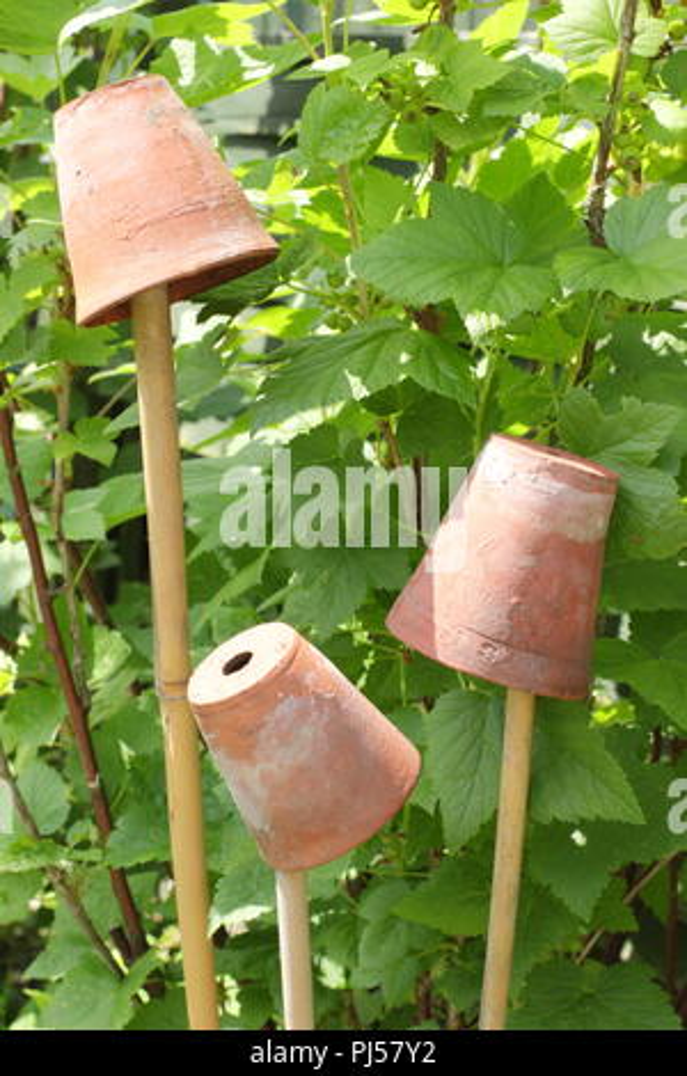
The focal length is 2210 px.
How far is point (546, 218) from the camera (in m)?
1.00
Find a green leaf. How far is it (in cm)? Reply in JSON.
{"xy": [475, 252], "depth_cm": 96.1}
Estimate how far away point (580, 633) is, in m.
0.86
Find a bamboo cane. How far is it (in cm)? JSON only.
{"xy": [172, 649], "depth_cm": 89.8}
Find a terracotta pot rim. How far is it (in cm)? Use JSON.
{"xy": [486, 669], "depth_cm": 85.4}
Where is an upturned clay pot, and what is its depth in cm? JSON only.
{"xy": [514, 571], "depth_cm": 85.0}
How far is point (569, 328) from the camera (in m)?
1.02
